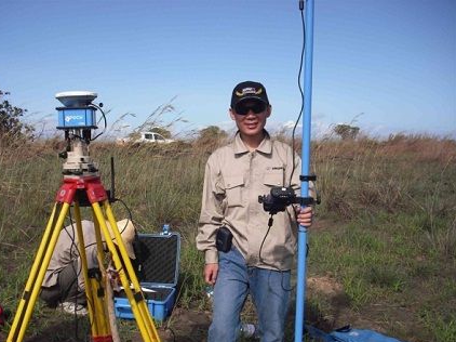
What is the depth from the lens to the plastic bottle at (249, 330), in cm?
310.2
